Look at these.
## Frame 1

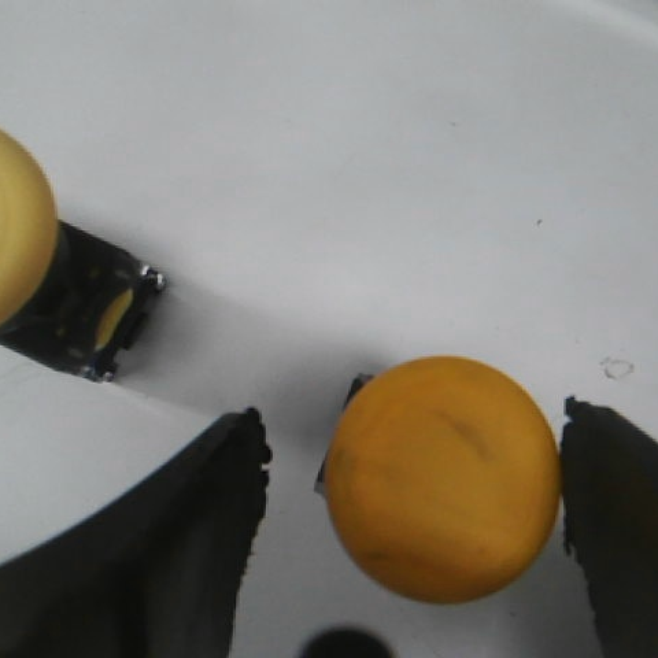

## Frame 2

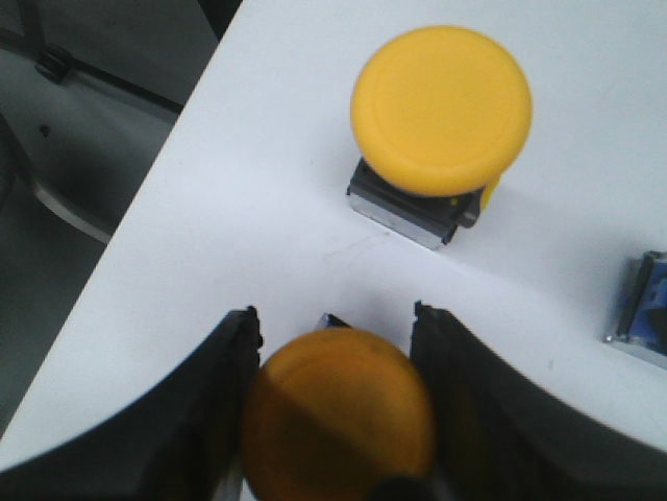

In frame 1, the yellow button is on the right.
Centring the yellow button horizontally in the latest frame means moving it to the left.
